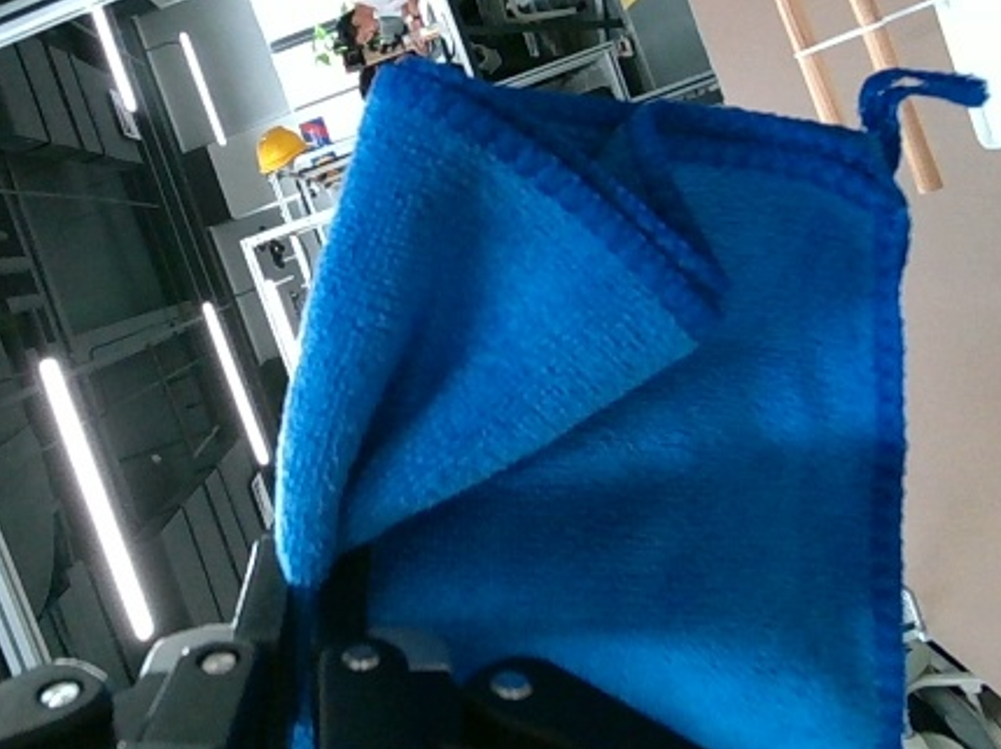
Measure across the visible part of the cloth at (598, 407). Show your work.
Actual size ≈ 10.5 cm
Edges: (298, 370), (903, 446)
Size in pixels = √((903 - 298)² + (446 - 370)²) = 610 px
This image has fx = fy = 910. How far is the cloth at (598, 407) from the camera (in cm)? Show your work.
Depth = focal length × actual size / size in pixels = 910 × 10.5 / 610 = 15.7 cm
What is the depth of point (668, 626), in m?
0.152
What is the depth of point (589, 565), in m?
0.153
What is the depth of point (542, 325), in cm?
14.3
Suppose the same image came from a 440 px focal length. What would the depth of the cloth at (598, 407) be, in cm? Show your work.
Depth = focal length × actual size / size in pixels = 440 × 10.5 / 610 = 7.6 cm
